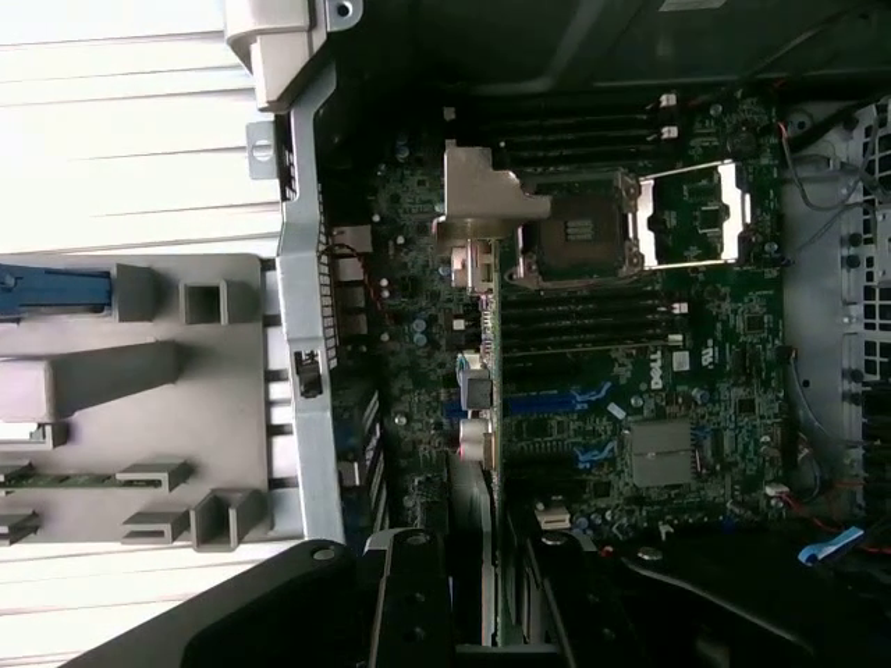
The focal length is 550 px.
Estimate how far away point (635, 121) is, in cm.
36.4
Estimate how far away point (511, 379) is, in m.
0.38
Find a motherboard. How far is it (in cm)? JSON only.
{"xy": [632, 337], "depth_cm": 37.5}
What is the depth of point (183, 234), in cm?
38.6
